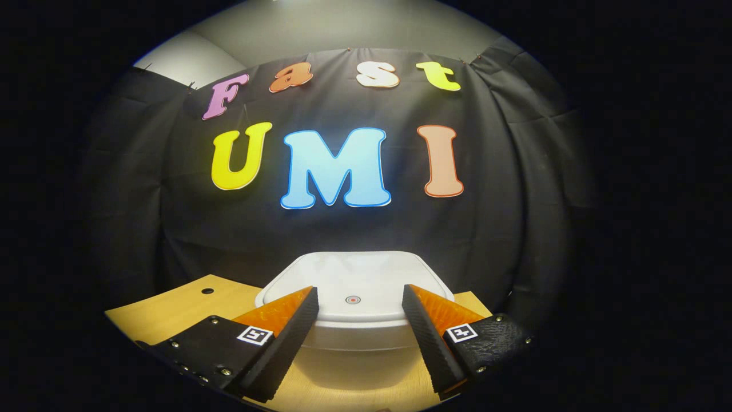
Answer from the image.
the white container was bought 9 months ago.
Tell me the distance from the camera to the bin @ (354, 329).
0.12 m.
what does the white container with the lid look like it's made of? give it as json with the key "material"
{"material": "plastic"}
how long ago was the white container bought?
9 months ago
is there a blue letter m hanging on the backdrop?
yes, there's a blue letter m hanging there.
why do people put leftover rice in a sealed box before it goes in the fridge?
it keeps the rice from drying out and picking up smells from other food.
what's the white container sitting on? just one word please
table
